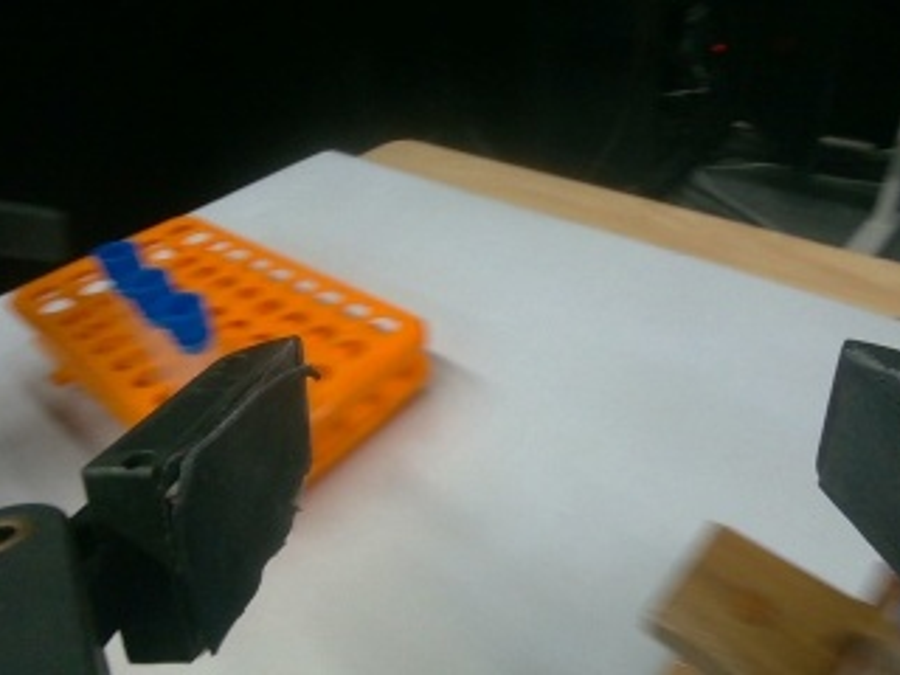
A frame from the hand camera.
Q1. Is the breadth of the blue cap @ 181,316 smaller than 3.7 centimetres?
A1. yep

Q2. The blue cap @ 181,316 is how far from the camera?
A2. 21.4 centimetres

